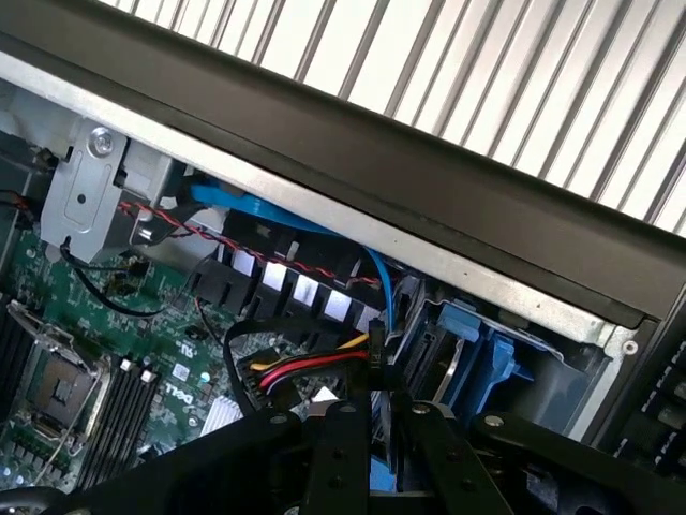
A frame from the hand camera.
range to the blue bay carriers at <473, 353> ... 20.8 centimeters
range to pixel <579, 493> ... 8.3 centimeters
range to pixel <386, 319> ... 23.1 centimeters
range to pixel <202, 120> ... 17.0 centimeters
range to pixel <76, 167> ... 26.2 centimeters
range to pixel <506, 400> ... 21.8 centimeters
